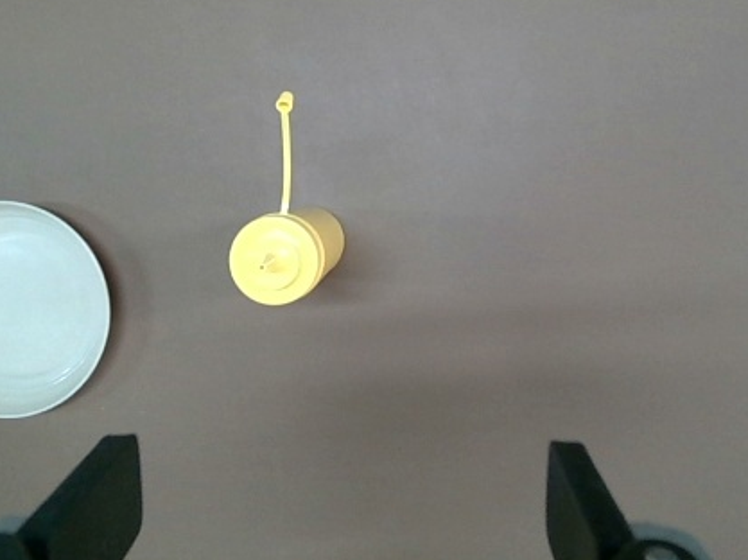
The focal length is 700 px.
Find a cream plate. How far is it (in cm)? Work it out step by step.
Position in the image: (2, 291)
Opposite edges: (2, 201), (2, 417)
Apparent size = 417 - 201 = 216 px
Physical size ≈ 19.8 cm
Depth = focal length × physical size / apparent size = 700 × 19.8 / 216 = 64.2 cm
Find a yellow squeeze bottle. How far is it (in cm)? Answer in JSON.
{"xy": [286, 252], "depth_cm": 46.3}
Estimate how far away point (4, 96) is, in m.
0.641
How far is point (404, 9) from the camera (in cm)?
62.6
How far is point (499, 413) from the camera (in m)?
0.635
